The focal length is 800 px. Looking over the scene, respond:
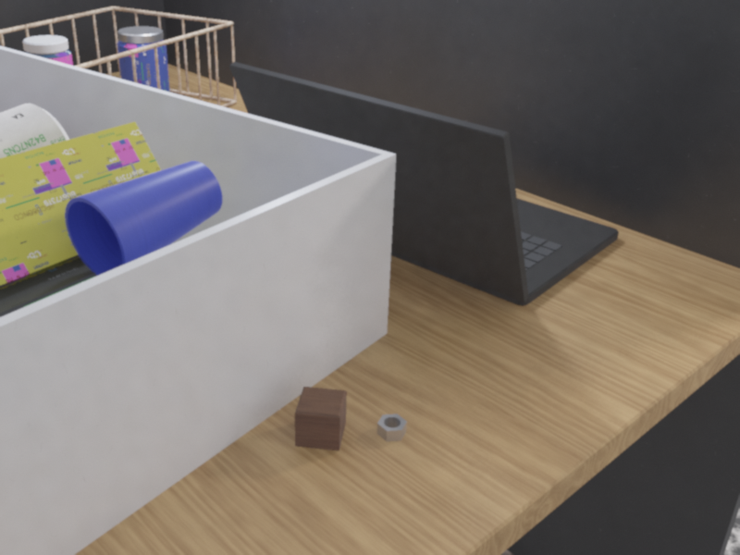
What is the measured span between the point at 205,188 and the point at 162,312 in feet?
0.55

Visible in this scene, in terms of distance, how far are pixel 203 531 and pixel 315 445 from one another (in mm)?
105

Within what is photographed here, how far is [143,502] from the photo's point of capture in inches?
20.73

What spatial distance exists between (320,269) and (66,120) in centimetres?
44.8

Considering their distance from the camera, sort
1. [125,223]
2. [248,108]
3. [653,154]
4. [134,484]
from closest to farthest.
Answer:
[134,484] → [125,223] → [248,108] → [653,154]

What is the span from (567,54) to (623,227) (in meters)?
0.21

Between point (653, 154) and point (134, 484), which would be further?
point (653, 154)

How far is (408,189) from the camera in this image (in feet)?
2.50

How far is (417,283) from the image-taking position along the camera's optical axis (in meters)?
0.81

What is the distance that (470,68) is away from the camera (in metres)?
1.05

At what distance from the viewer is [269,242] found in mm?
550

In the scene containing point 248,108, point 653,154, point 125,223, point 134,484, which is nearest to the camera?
point 134,484

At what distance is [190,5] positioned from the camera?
1.47 metres

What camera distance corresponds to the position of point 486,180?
2.233 ft

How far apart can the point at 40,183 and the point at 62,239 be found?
0.05 meters

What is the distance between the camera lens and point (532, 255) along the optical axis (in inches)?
33.40

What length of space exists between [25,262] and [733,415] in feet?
2.53

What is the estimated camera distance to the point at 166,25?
5.073 feet

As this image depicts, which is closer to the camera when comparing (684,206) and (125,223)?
(125,223)

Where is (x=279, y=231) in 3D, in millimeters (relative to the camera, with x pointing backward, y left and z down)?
(-555, 62, -32)

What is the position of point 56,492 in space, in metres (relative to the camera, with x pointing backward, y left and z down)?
(-0.462, 0.180, 0.124)

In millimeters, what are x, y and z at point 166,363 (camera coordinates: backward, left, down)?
(-503, 128, 54)
